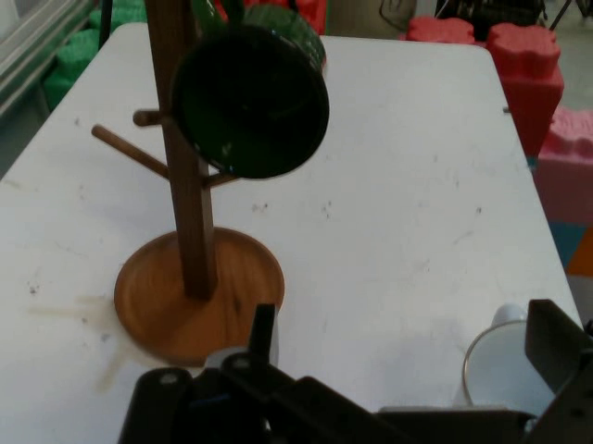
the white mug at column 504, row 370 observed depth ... 39.9 cm.
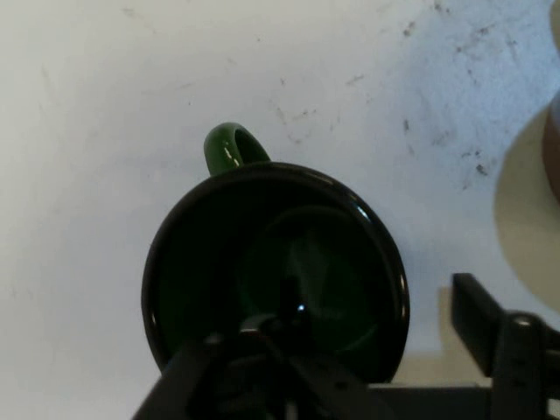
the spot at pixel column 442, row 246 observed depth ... 23.2 cm.
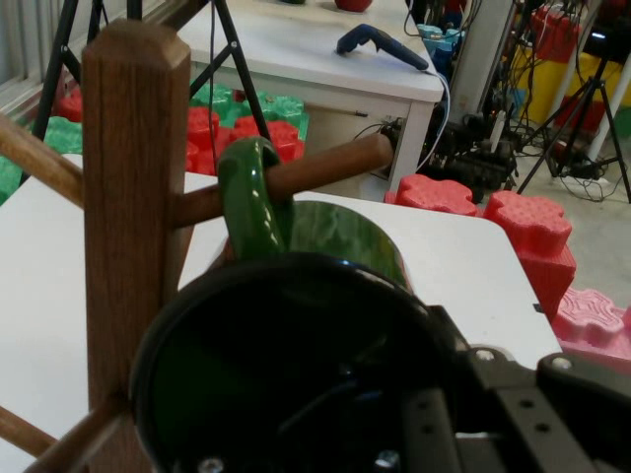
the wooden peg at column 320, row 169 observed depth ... 15.5 cm.
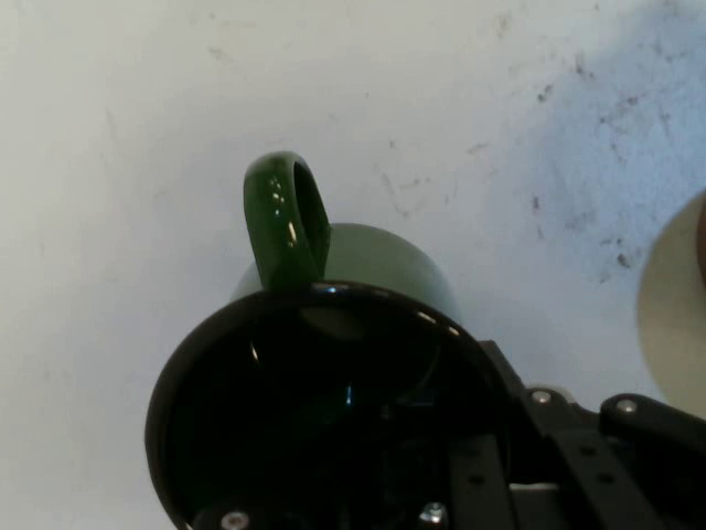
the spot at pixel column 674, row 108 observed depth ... 24.2 cm.
